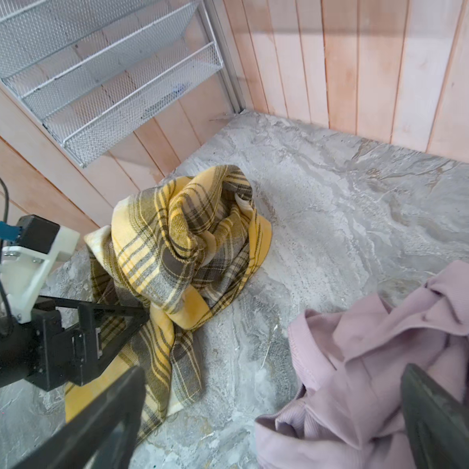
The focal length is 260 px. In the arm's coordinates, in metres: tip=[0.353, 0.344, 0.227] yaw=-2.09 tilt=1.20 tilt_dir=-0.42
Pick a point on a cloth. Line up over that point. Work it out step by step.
Cloth: at (341, 425)
Going straight down, the gripper lands at: (317, 427)
Offset right in the image ≈ 0.018 m
Offset up in the image ≈ -0.001 m
Image right, in the arm's axes = (cos(yaw), sin(yaw)) = (cos(-2.09), sin(-2.09)) = (-0.496, -0.868)
Image up, in the arm's axes = (-sin(yaw), cos(yaw)) = (0.868, -0.496)
Move = offset right × image right + offset up × image up = 0.018 × (-0.496, -0.868) + (-0.001) × (0.868, -0.496) = (-0.010, -0.015) m
Target = tip + move = (0.353, 0.344) + (-0.010, -0.015) = (0.343, 0.329) m
Length of the move = √((-0.010)² + (-0.015)²) = 0.018 m
Lined up before moving (within 0.02 m)? 0.018 < 0.02, so yes
